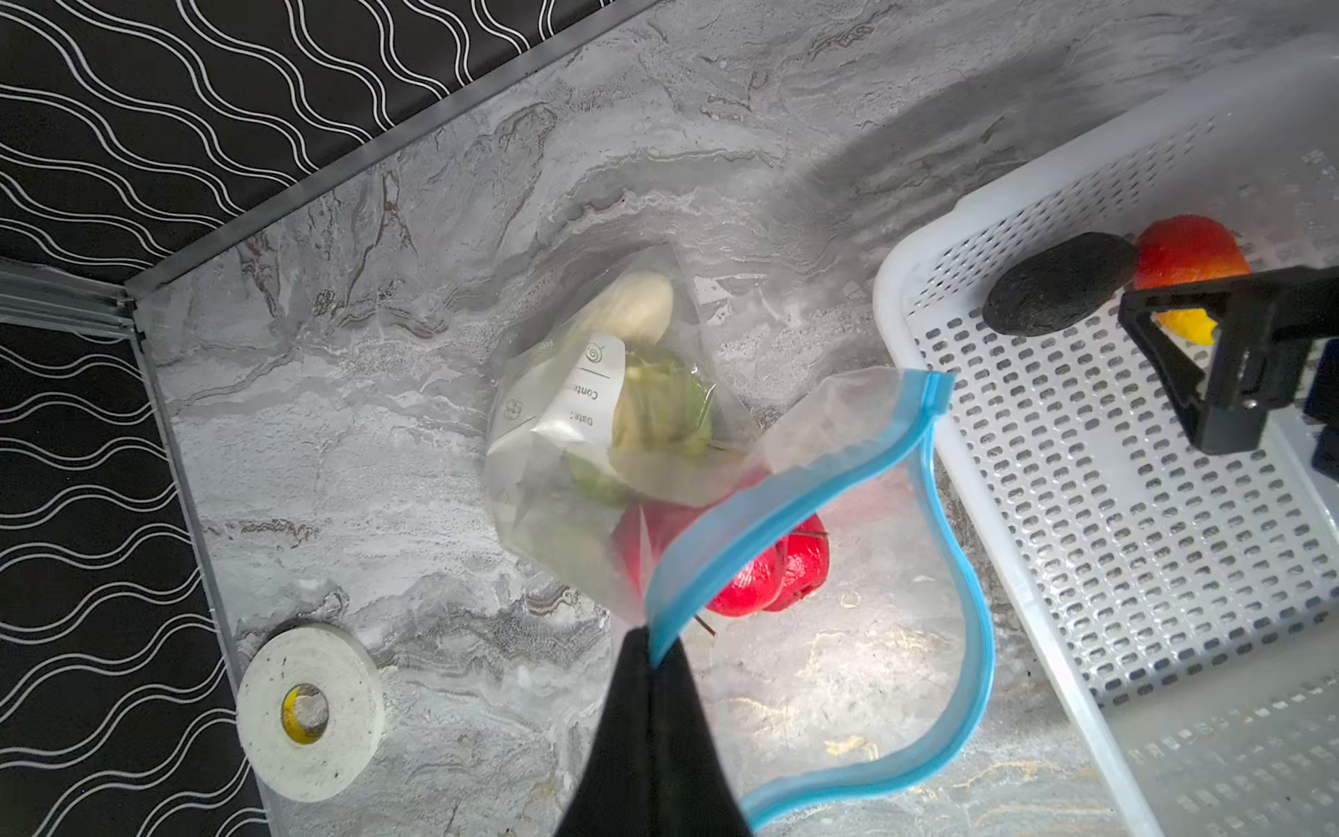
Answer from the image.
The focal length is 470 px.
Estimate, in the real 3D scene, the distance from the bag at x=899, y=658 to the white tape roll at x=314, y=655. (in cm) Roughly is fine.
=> Straight-line distance, the bag at x=899, y=658 to the white tape roll at x=314, y=655: 44 centimetres.
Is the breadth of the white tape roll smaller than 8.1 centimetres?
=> no
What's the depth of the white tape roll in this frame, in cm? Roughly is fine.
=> The scene depth at the white tape roll is 37 centimetres.
